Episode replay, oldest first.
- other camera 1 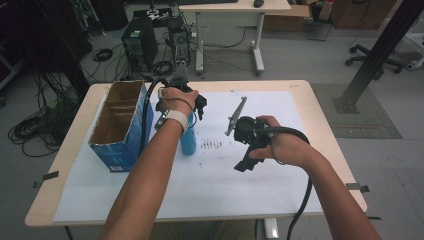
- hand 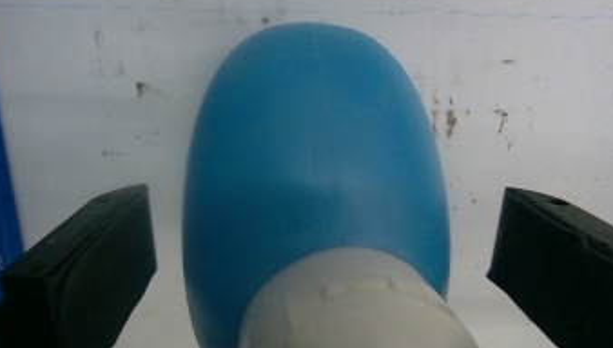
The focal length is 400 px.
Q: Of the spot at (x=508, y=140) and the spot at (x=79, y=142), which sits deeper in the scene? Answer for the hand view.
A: the spot at (x=508, y=140)
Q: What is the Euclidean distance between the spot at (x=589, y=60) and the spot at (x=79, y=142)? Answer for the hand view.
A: approx. 305 mm
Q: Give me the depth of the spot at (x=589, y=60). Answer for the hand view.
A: approx. 248 mm
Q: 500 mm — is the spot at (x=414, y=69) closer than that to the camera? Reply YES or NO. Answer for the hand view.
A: YES
